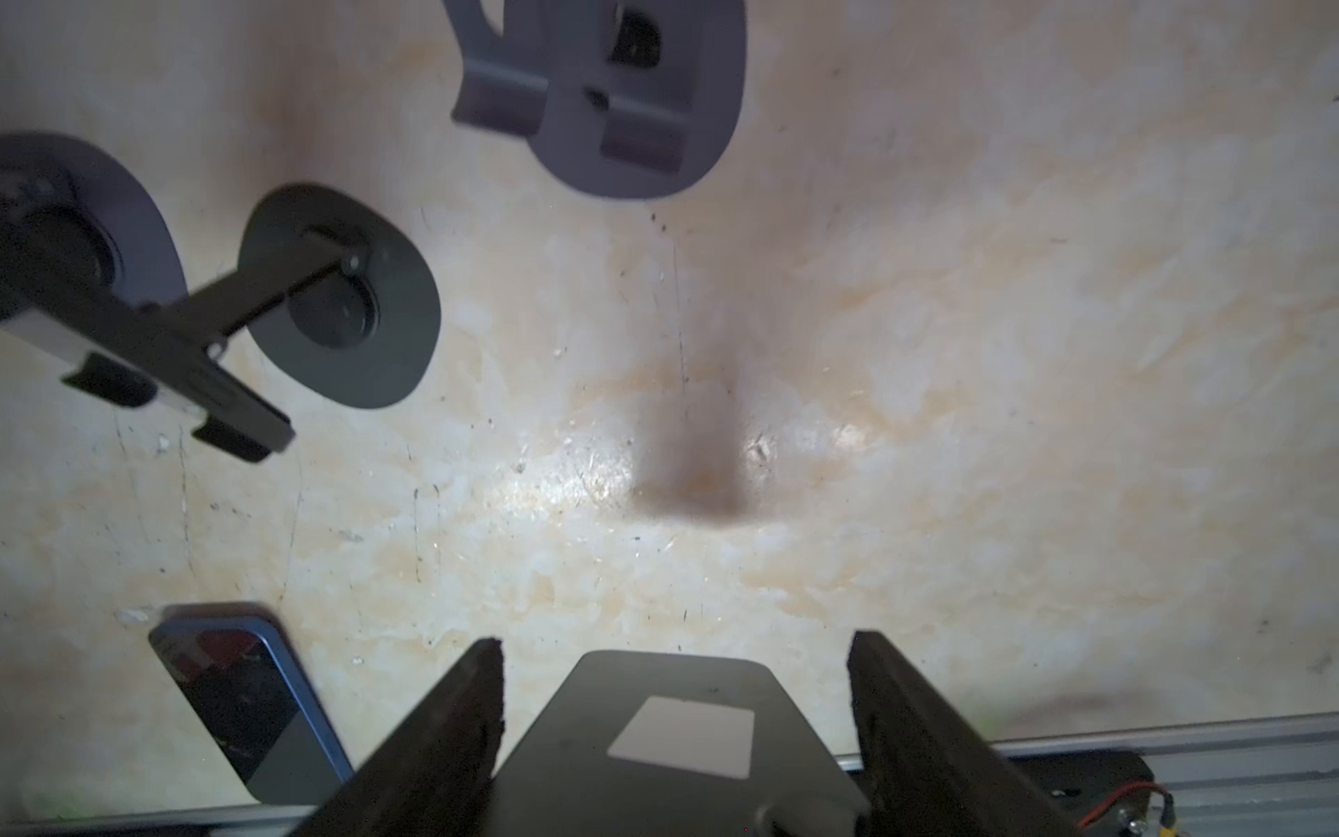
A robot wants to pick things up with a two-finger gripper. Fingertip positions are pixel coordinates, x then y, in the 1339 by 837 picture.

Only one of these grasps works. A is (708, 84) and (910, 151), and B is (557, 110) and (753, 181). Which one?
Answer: B

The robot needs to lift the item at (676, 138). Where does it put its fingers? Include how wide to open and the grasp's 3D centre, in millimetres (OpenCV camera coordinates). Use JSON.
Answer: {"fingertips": [[644, 213], [669, 71]], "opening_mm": 38, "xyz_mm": [-7, -77, 146]}

